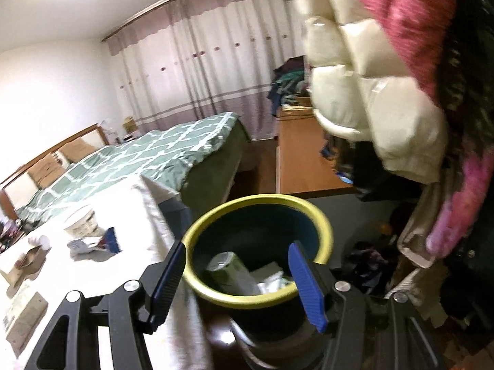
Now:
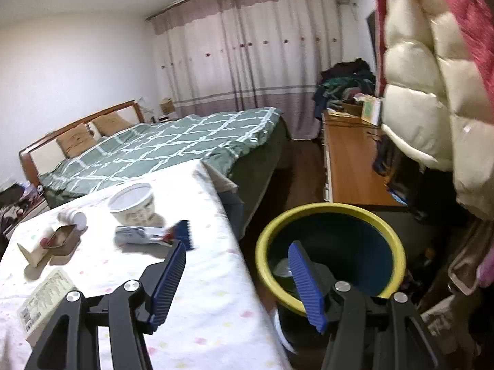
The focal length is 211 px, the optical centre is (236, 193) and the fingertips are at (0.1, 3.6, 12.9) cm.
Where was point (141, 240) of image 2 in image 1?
[85, 249]
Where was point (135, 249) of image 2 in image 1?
[83, 258]
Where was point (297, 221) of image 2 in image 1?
[224, 217]
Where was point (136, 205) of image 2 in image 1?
[78, 220]
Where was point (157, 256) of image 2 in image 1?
[97, 260]
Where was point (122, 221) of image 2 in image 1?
[72, 235]
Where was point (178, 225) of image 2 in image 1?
[107, 232]
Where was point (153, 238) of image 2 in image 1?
[90, 245]
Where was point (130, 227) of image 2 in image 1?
[76, 239]
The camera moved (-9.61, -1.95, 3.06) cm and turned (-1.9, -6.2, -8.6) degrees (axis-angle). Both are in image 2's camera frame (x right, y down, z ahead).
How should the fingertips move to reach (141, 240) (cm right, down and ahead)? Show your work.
In image 1: (85, 249)
Lens distortion: too large to triangulate
Depth ≈ 27.0 cm
Right of the camera ≈ -13.5 cm
Down from the camera ≈ 6.6 cm
From the fingertips = (right, down, depth) - fingertips = (-13.5, 6.6, 27.0) - (0.1, 3.6, 12.9) = (-13.6, 3.0, 14.1) cm
If I closed now, would that point be between the fingertips? no
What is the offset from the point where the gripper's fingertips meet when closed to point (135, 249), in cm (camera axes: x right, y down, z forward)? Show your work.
In image 1: (83, 258)
Lens distortion: too large to triangulate
Depth ≈ 27.3 cm
Right of the camera ≈ -14.8 cm
Down from the camera ≈ 8.3 cm
From the fingertips = (right, down, depth) - fingertips = (-14.8, 8.3, 27.3) - (0.1, 3.6, 12.9) = (-14.9, 4.7, 14.4) cm
If I closed now, would that point be between the fingertips? no
